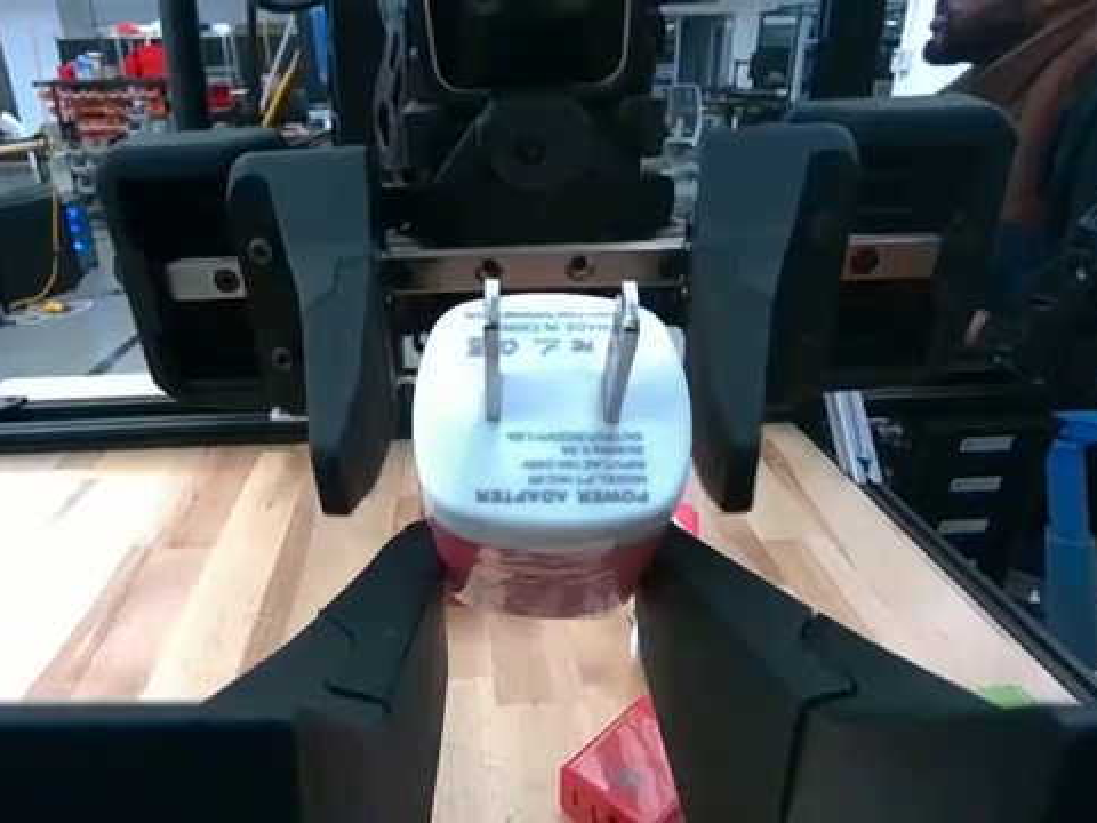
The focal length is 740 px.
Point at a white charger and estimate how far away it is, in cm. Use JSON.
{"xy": [551, 408], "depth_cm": 8.0}
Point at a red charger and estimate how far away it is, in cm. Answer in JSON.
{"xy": [618, 787], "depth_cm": 28.1}
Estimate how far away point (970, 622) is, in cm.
39.9
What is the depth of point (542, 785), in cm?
31.4
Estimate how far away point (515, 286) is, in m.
0.16
